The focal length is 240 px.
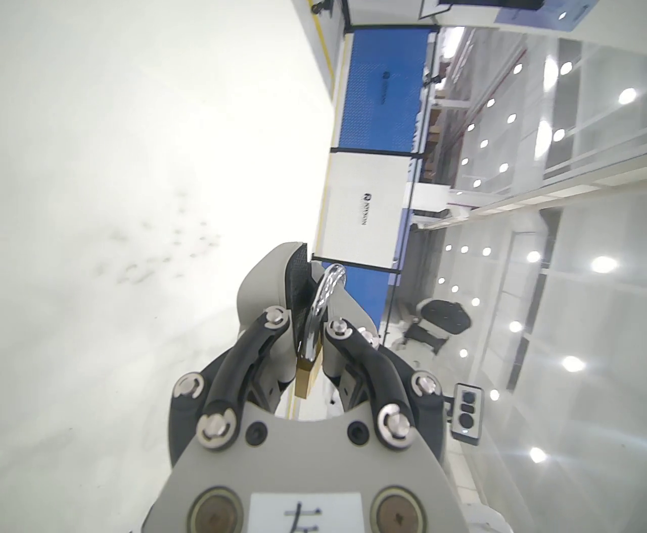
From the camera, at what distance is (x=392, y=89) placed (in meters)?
2.838

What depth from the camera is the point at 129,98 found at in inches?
5.27

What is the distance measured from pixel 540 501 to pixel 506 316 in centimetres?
490.3

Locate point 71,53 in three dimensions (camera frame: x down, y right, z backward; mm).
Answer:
(-102, -117, -99)

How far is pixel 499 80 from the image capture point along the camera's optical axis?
7.187 m

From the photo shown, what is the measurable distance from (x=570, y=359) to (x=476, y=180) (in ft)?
20.342

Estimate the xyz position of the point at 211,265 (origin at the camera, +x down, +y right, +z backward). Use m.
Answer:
(-0.001, -0.107, -0.249)

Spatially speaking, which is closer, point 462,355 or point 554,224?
point 554,224

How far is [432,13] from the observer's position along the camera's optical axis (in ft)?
6.996

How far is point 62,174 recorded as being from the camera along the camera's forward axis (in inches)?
4.41

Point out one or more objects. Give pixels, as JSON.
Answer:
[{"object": "steel shackle", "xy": [324, 297]}]

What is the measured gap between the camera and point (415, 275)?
969.5 cm

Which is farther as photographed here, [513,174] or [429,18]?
[513,174]

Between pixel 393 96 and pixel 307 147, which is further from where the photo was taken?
pixel 393 96

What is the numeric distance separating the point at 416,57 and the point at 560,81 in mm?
6496

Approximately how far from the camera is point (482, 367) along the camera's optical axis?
27.014 feet

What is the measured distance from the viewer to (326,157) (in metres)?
0.606

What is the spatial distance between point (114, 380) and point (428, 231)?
34.720ft
